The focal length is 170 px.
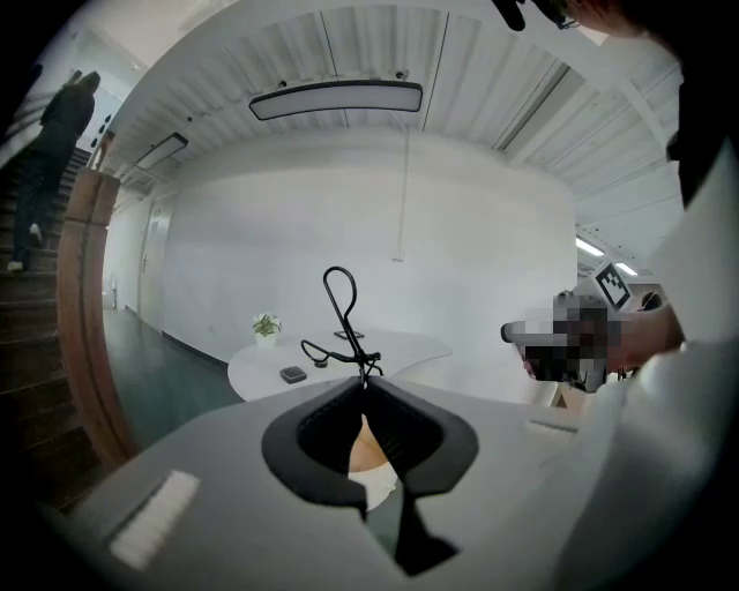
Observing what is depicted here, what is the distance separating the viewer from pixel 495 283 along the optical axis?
126.6cm

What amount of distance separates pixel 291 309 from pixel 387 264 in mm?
858

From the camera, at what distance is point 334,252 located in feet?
4.377

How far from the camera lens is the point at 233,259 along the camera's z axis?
138.6cm

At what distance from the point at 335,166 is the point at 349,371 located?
1577mm

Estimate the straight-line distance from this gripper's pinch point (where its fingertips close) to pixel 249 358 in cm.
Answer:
64.3

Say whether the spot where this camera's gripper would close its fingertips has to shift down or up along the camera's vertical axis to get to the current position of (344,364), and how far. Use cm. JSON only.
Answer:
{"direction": "down", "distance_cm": 22.1}

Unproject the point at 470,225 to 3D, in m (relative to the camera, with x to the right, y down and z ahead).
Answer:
(0.846, -0.562, 1.266)

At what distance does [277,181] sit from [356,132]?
2.864 ft

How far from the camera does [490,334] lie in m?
1.282

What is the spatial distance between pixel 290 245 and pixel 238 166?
1.206 meters

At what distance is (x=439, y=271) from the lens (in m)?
1.295

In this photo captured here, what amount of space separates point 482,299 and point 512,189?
112.3 cm

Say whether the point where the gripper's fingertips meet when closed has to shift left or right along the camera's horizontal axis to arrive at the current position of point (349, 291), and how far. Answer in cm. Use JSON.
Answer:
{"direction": "left", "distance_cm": 15.4}

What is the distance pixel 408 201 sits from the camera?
1.290 metres

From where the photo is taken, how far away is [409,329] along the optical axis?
1.322 metres

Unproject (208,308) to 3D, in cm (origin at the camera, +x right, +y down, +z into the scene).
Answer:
(-164.6, 15.9, 142.1)

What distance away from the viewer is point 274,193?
1.345m

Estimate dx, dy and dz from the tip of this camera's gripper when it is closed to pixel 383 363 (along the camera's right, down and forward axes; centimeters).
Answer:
(5.8, 24.1, 59.2)

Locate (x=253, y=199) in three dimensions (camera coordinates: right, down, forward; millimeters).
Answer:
(-1087, -897, 1357)

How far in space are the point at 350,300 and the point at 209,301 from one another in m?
1.487

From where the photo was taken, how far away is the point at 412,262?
1.305 m
